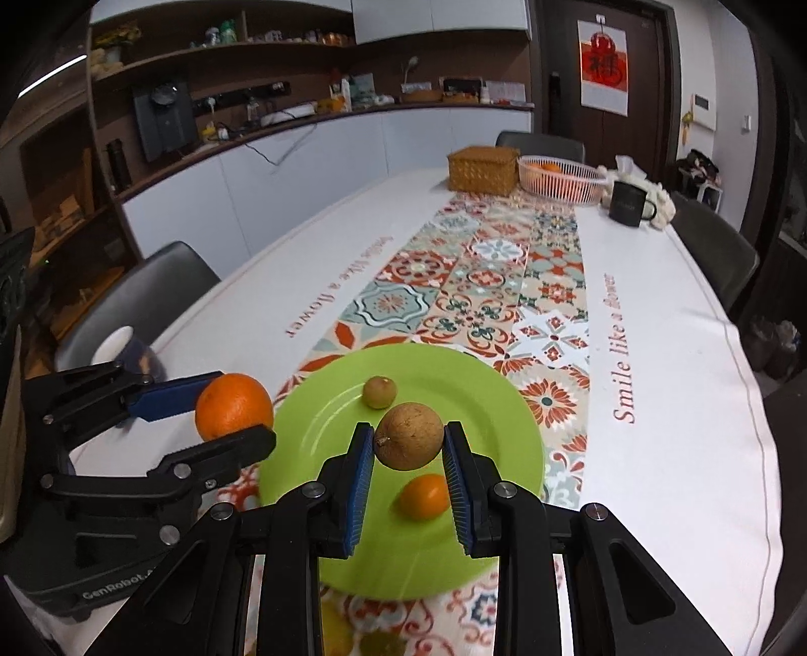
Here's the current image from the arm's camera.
Quick one: is the small brown fruit at column 407, row 442 under 0.01 meters wide? True or false?
=> false
Which of the green plate at column 402, row 559 and the small orange at column 233, row 401 is at the greater distance from the camera? Tell me briefly.
=> The green plate is deeper.
